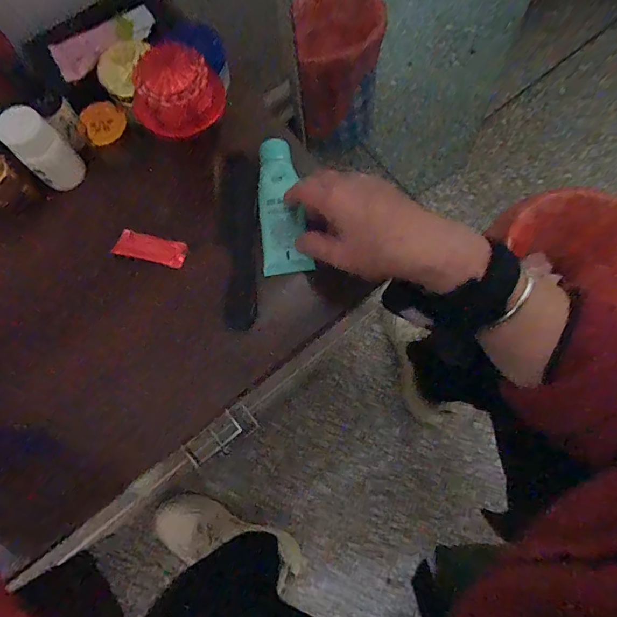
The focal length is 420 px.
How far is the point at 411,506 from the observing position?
75.5 centimetres

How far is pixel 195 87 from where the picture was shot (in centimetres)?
32.0

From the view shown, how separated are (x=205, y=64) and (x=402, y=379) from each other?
0.632 m

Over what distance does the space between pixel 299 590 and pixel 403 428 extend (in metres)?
0.330

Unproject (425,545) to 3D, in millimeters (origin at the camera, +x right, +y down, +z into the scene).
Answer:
(206, 416, 731)

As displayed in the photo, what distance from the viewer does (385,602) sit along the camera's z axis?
2.316ft

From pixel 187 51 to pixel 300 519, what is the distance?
0.720 meters

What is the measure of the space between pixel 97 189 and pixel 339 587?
71.9 centimetres

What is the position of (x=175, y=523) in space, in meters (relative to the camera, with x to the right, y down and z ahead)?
(-0.216, 0.348, 0.675)

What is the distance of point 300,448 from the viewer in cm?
77.6

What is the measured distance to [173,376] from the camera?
1.528 ft

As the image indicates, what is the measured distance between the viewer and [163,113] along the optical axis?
0.326m

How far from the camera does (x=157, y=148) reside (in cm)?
38.3

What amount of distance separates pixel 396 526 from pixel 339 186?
26.13 inches

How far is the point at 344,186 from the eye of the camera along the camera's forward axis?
1.007 ft

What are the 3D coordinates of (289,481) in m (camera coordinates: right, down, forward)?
(-0.034, 0.316, 0.762)

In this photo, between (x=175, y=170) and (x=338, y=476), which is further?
(x=338, y=476)

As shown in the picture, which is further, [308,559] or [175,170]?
[308,559]

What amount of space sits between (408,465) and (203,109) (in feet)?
2.250

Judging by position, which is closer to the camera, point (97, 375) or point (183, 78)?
point (183, 78)

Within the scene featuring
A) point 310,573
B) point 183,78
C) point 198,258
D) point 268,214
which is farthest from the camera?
point 310,573

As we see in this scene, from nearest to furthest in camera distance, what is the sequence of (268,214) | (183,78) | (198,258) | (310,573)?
(183,78) → (268,214) → (198,258) → (310,573)

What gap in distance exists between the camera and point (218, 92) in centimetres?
34.7
